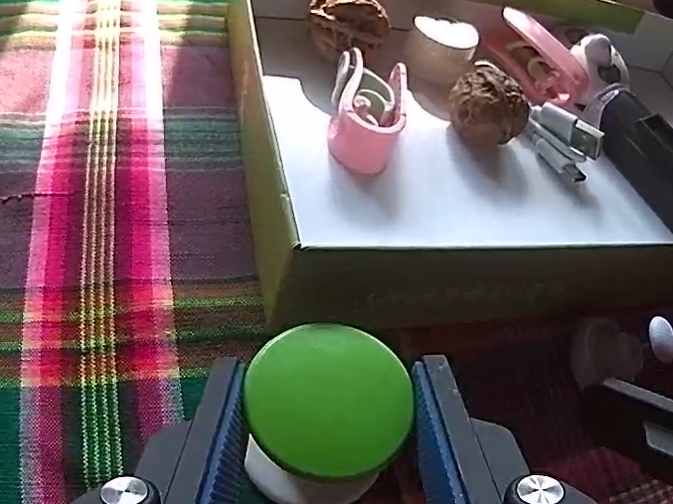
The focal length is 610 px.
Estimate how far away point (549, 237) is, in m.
0.197
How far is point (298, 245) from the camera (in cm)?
12.4
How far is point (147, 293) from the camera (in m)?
0.151
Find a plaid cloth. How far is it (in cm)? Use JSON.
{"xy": [50, 262], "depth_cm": 15.1}
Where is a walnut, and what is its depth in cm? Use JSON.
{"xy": [486, 100], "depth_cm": 20.3}
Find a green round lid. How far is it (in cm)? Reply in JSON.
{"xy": [326, 397], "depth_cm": 11.0}
